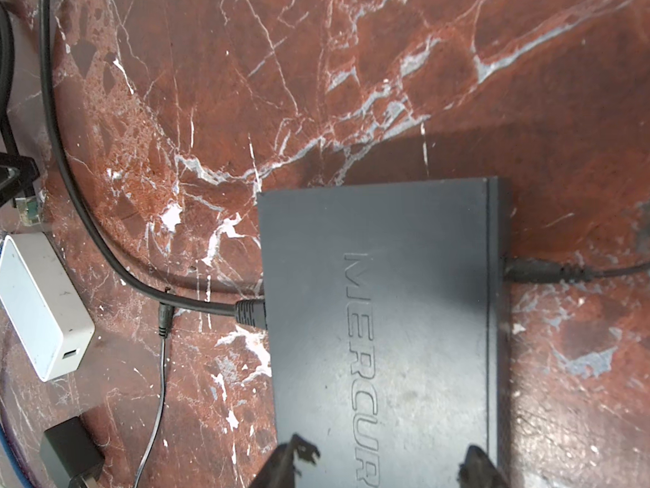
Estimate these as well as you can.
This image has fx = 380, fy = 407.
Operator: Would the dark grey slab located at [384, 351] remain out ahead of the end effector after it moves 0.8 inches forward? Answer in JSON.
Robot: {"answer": true}
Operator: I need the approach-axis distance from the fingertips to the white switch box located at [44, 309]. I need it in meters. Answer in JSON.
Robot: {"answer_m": 0.180}
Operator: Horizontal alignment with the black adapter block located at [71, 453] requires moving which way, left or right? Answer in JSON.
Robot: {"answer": "left"}
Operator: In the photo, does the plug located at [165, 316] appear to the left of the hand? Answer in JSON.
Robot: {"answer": true}
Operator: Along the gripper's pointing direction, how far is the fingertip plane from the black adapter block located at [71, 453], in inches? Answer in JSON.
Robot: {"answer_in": 5.9}
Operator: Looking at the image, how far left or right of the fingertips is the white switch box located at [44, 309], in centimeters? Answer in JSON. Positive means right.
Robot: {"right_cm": -25.1}
